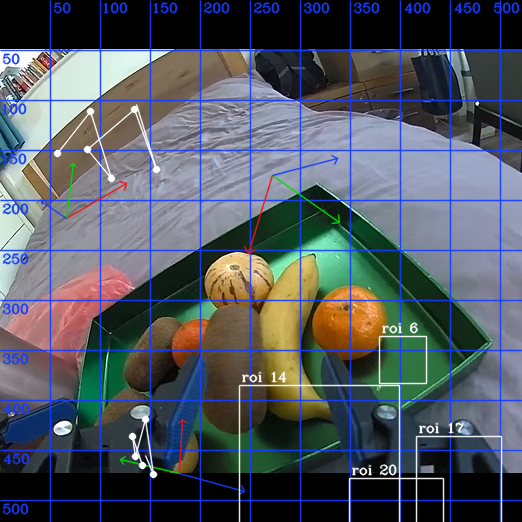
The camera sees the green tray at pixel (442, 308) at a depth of 13.7 cm.
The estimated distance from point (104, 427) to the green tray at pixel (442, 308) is 17.6 cm.
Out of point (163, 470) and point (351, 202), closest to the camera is point (163, 470).
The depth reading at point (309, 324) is 18.7 cm.
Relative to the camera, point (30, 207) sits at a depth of 148.3 cm.
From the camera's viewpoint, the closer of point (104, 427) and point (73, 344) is point (104, 427).
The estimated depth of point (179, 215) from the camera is 43.2 cm.
